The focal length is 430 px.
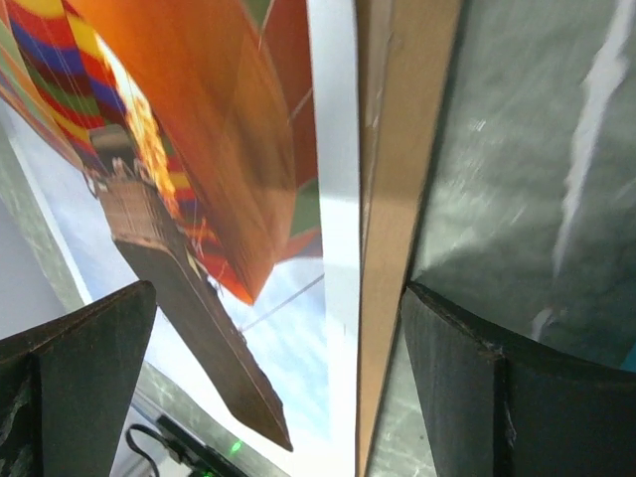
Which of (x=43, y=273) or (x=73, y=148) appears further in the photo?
(x=43, y=273)

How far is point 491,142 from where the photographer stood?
0.362ft

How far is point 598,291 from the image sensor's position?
0.375ft

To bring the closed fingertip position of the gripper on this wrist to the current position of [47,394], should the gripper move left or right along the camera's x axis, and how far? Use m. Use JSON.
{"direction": "left", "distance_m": 0.040}

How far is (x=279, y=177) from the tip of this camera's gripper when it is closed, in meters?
0.042

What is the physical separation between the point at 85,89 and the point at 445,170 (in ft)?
0.601

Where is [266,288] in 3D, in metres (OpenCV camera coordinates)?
(-0.025, 0.024, 0.204)

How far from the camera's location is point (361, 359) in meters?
0.192

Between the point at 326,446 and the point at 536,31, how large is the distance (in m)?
0.241

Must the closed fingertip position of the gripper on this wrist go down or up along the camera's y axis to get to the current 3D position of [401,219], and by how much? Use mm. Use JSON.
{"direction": "up", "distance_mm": 24}

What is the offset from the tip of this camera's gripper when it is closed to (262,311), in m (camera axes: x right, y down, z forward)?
(-0.014, 0.019, 0.069)

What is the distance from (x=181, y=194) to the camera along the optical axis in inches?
8.09

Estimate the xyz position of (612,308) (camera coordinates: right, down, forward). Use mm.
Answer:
(76, 18, 115)

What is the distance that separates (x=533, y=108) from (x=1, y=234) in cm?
54.8

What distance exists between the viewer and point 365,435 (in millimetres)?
224

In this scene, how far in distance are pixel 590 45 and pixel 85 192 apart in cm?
28.4

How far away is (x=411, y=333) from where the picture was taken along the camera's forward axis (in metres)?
0.139

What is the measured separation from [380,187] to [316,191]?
0.99 inches

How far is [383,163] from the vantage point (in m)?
0.130

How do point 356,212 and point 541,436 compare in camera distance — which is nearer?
point 541,436

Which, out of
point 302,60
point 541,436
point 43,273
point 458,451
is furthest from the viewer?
point 43,273

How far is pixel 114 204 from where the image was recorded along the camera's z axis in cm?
25.8

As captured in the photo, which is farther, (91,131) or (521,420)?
(91,131)

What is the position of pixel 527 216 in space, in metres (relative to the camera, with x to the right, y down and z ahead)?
(0.054, -0.006, 0.115)

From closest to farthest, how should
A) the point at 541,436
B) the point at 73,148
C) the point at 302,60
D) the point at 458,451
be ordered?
1. the point at 541,436
2. the point at 458,451
3. the point at 302,60
4. the point at 73,148

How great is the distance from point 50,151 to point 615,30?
0.310 m

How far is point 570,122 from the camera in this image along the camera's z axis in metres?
0.098
